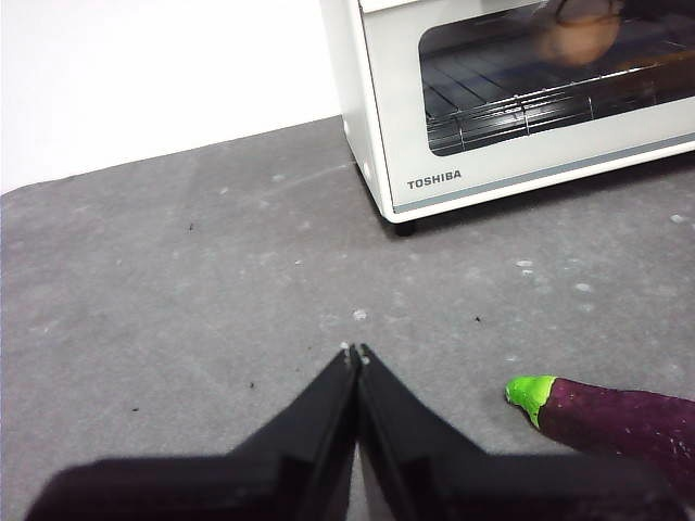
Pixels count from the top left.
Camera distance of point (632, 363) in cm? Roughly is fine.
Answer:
27
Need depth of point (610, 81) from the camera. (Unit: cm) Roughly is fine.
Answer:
36
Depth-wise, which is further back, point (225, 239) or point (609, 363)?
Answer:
point (225, 239)
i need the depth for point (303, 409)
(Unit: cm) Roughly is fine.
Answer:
9
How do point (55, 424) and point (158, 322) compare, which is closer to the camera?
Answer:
point (55, 424)
